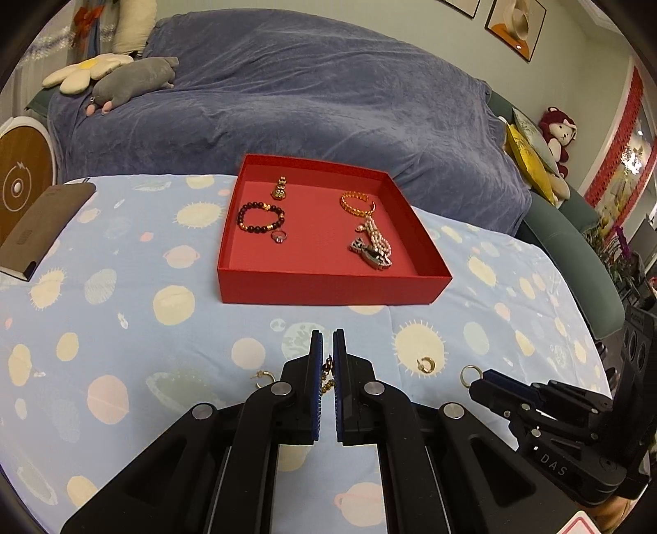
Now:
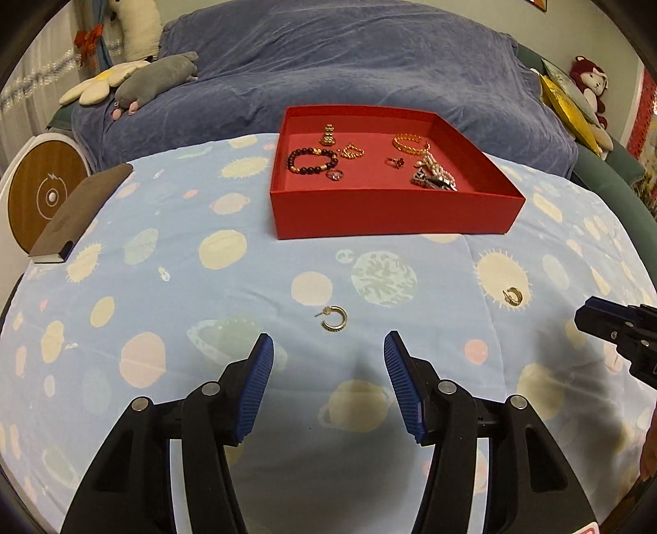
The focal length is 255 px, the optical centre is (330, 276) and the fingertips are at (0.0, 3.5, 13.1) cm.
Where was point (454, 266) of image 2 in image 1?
[374, 338]
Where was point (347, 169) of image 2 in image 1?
[291, 231]
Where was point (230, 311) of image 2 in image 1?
[181, 367]
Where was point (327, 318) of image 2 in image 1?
[259, 380]
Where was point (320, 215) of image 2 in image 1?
[258, 289]
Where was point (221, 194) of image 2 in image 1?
[175, 244]
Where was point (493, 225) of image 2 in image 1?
[419, 298]
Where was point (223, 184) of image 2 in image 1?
[177, 232]
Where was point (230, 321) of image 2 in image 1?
[181, 376]
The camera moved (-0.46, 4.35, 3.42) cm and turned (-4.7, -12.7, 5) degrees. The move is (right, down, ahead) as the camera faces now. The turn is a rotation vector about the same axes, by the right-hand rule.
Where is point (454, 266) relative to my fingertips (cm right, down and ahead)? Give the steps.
In image 1: (374, 338)
Lens distortion: small
Without the rotation = (374, 338) rotated by (4.7, 12.7, -5) degrees = (439, 313)
Parallax in y = 313 - 266 = 47 px
Pixels from centre = 313 - 276 = 37 px
Depth = (focal length · move down - pixels from centre · move ahead) / parallax = (255 · 4.35 - 37 · 3.42) / 47 = (1109.25 - 126.54) / 47 = 982.71 / 47 = 20.9 cm
Right of the camera ≈ 11.2 cm
Down from the camera ≈ -0.8 cm
From the fingertips = (right, down, depth) - fingertips = (11.2, -0.8, 20.9) - (0.0, 3.5, 13.1) = (11.2, -4.3, 7.8) cm
Would the fingertips close on that exact spot? no
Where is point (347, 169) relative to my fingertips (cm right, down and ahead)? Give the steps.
In image 1: (291, 231)
Lens distortion: too large to triangulate
Depth ≈ 28.6 cm
Right of the camera ≈ 2.1 cm
Down from the camera ≈ -12.7 cm
From the fingertips = (right, down, depth) - fingertips = (2.1, -12.7, 28.6) - (0.0, 3.5, 13.1) = (2.1, -16.2, 15.5) cm
Would the fingertips close on that exact spot? no
